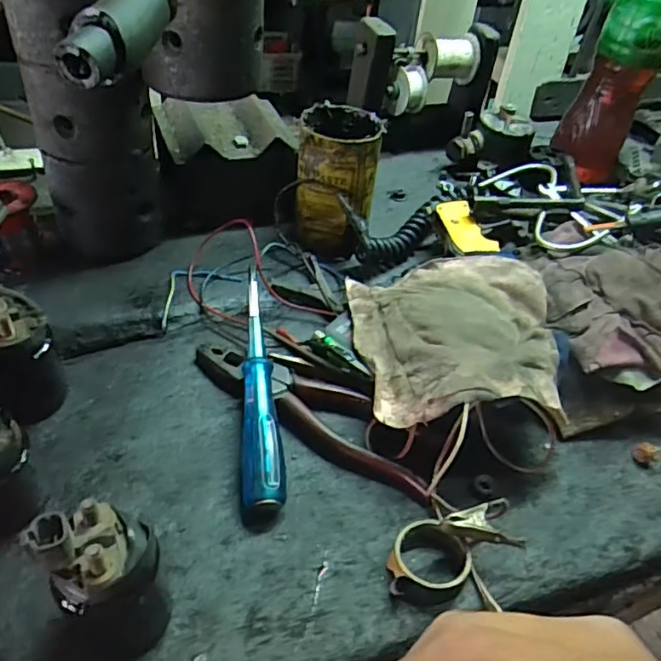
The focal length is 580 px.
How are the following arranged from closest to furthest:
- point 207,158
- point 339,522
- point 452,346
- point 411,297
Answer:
point 339,522 < point 452,346 < point 411,297 < point 207,158

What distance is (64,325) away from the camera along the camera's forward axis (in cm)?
45.3

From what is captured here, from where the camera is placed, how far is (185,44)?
1.278 feet

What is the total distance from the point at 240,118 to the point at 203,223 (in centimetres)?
12.2

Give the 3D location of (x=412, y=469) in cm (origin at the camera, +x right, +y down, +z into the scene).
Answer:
(5.5, 9.3, 38.5)

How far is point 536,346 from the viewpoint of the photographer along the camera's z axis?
413mm

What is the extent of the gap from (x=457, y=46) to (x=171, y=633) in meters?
0.645

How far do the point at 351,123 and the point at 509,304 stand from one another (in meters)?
0.225

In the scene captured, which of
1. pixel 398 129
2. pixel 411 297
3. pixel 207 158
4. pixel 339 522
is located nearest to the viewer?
pixel 339 522

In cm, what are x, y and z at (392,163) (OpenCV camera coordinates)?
(7.9, -21.4, 73.7)

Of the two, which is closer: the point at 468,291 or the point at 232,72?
the point at 232,72

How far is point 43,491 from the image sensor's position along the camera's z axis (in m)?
0.355

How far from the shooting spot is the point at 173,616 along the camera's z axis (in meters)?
0.312

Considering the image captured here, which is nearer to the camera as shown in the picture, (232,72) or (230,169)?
(232,72)

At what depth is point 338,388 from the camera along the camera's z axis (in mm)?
415

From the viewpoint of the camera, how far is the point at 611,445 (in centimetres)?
42.0

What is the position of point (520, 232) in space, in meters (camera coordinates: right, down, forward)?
(0.196, -0.101, 0.594)

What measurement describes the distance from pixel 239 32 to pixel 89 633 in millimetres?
377

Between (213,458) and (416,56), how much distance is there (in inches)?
20.69

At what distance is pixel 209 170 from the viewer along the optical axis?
0.521m

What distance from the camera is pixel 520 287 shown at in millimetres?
456

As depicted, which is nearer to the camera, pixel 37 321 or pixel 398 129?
pixel 37 321

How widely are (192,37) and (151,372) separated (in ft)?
0.778
